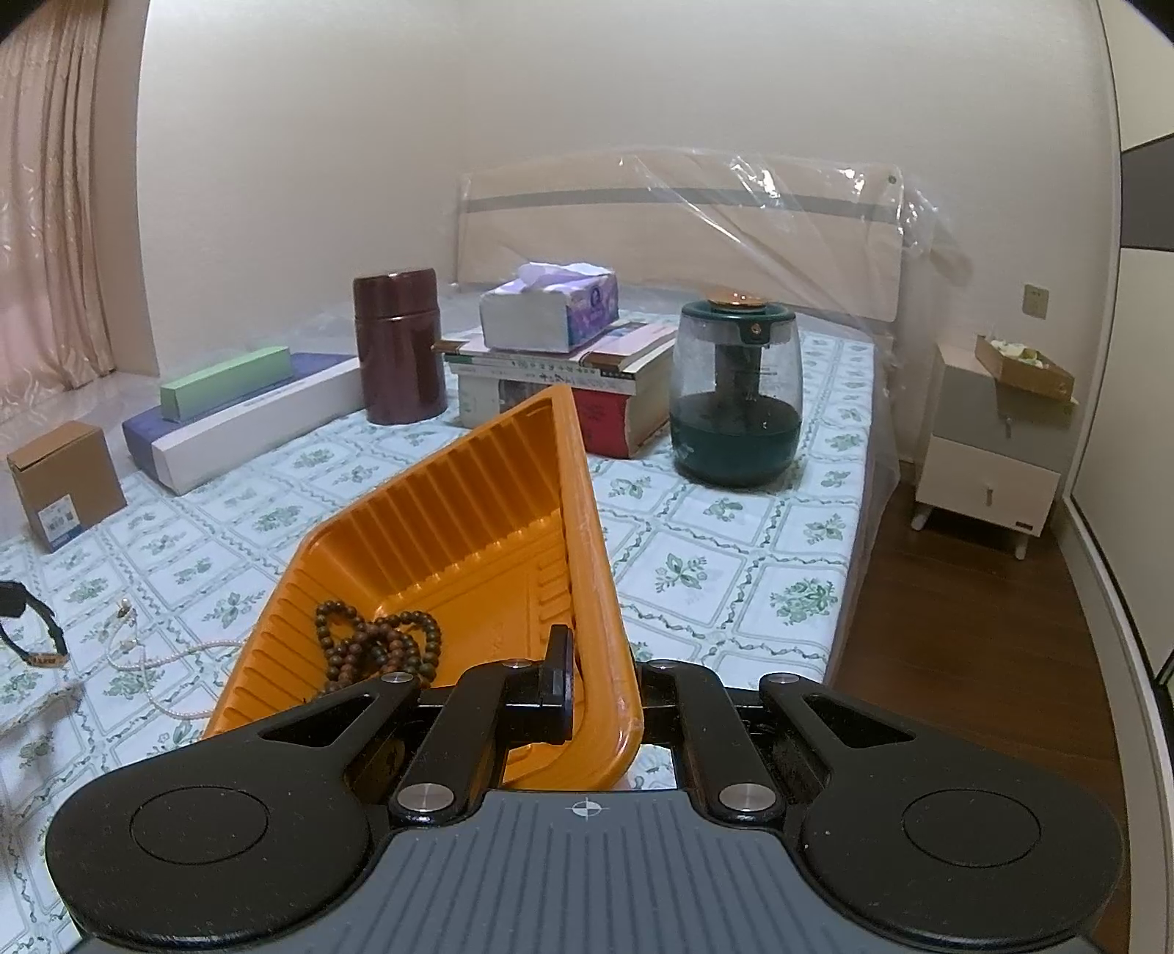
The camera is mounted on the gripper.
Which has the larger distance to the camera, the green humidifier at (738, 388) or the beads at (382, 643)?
I'd go with the green humidifier.
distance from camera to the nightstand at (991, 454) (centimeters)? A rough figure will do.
Estimated at 110 cm.
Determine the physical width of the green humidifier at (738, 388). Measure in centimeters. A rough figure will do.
Around 12 cm, I'd say.
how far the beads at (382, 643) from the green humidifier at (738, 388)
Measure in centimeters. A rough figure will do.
Straight line: 33 cm.
